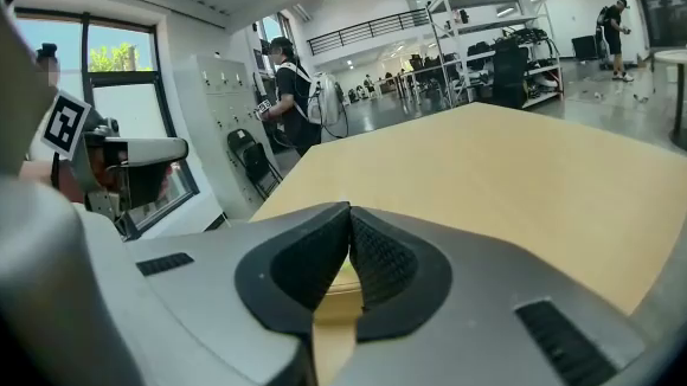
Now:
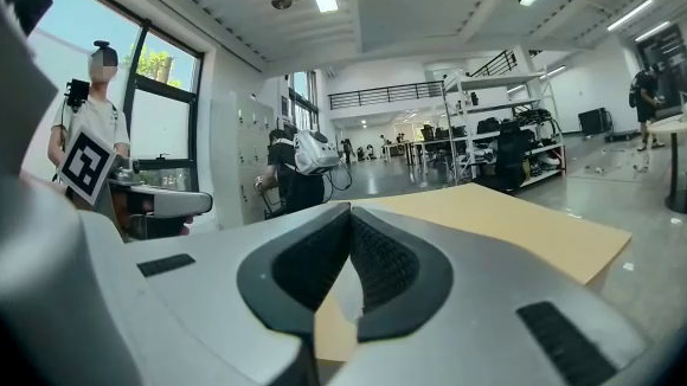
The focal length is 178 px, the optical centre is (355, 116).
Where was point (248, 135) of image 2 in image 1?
[220, 97]
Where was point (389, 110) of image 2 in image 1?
[374, 46]
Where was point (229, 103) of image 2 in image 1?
[191, 68]
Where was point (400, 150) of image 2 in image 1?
[391, 86]
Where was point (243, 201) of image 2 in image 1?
[232, 166]
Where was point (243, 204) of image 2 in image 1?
[233, 169]
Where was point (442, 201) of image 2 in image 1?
[443, 125]
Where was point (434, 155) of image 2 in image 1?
[425, 86]
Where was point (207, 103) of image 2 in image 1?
[171, 76]
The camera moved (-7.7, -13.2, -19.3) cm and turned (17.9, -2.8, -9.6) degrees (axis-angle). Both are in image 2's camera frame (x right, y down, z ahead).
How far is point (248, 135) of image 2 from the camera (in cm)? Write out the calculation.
Match in image 1: (220, 97)
Lens distortion: too large to triangulate
Depth by eye ≈ 191.5 cm
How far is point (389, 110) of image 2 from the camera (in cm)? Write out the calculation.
Match in image 1: (374, 46)
Lens distortion: small
Corrected for the turn = (374, 46) rotated by (-17.9, 2.8, 9.6) degrees = (388, 109)
Disparity in x = 388 - 389 = -1 px, too small to triangulate
Depth by eye ≈ 459.7 cm
